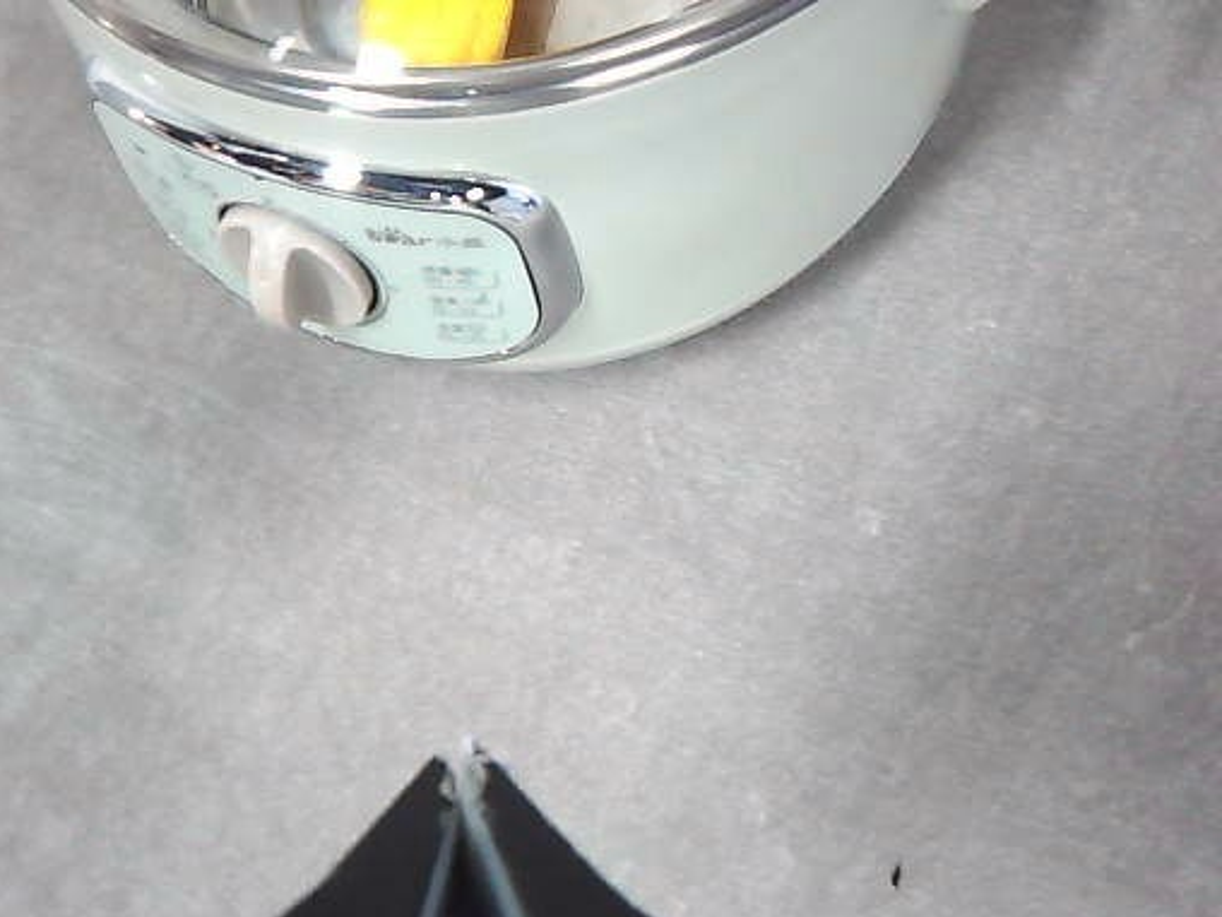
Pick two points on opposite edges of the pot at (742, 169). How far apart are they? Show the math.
True span ≈ 19.6 cm
Opposite edges: (133, 186), (888, 186)
Span in pixels = 888 - 133 = 755 px
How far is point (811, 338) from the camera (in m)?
0.324
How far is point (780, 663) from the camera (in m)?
0.303
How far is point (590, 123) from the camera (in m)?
0.208
